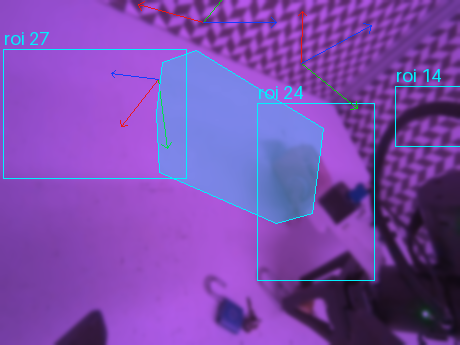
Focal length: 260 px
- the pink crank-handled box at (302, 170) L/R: Right.
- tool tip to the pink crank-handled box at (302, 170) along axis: 29.9 centimeters.
